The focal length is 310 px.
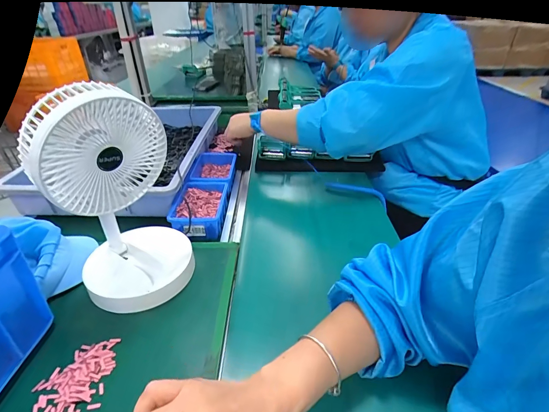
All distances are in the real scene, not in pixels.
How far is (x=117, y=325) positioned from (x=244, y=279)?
0.44 m

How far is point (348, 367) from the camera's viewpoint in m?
0.33

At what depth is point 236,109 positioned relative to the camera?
4.071 feet

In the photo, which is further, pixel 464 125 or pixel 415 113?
pixel 464 125

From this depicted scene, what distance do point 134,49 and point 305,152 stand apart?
0.74 metres

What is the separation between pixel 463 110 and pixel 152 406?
35.34 inches

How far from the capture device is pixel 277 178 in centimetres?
79.5

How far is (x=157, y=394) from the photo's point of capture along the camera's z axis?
0.829 ft

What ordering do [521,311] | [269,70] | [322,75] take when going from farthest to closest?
[269,70] → [322,75] → [521,311]

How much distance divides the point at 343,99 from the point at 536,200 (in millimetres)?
467

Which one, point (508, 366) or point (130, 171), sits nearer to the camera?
point (508, 366)

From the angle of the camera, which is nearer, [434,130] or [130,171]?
[130,171]

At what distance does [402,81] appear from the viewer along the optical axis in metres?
0.67

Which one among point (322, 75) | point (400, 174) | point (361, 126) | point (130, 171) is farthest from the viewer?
point (322, 75)

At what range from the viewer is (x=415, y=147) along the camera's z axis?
2.598 ft

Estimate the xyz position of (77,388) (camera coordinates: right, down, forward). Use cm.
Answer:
(-21.8, 20.1, 34.0)

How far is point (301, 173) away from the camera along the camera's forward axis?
834mm

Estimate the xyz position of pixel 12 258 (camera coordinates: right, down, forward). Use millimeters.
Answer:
(-296, 60, 349)

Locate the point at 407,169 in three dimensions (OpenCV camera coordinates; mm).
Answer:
(366, -101, 856)

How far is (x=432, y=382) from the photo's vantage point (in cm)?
35.8

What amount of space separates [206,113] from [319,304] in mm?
673

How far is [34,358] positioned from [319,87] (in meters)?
1.44

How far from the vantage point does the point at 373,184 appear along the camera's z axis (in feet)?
2.86
